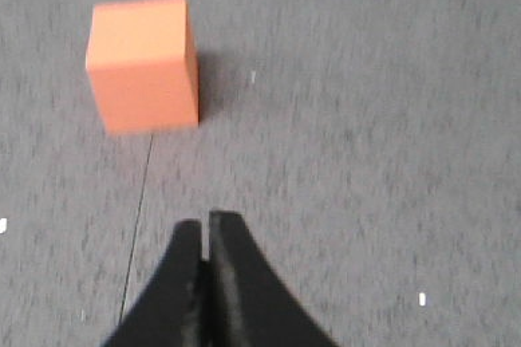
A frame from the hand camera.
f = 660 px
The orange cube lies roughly 283 millimeters from the fingertips.
